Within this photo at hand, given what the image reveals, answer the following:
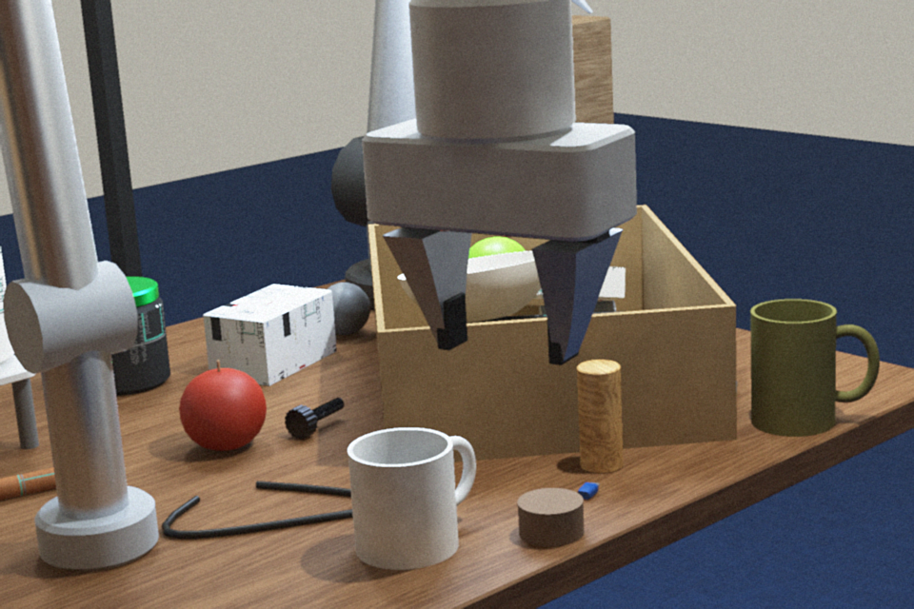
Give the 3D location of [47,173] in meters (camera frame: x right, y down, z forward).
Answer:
(-0.290, -0.093, 1.116)

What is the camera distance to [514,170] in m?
0.689

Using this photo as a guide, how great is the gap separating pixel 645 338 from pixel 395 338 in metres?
0.210

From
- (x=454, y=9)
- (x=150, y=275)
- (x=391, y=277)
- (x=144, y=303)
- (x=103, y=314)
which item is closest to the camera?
(x=454, y=9)

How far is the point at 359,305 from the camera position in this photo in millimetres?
1689

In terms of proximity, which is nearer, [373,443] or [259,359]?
[373,443]

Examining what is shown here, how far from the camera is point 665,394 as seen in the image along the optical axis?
4.386 feet

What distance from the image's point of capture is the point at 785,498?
9.785ft

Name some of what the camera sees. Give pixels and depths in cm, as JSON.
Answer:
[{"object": "cylinder", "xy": [600, 416], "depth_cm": 128.3}, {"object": "box", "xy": [271, 332], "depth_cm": 155.6}]

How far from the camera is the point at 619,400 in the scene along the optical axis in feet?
4.226

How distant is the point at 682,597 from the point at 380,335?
145.8cm

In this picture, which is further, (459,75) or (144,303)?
(144,303)

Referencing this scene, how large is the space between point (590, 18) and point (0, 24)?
2224 mm

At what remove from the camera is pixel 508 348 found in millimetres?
1316

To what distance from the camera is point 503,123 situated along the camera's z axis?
0.685m

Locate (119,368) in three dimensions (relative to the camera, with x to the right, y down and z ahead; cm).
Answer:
(-33.1, 6.3, 154.5)

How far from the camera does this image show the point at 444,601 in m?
1.091

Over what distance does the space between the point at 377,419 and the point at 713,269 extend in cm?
324.5
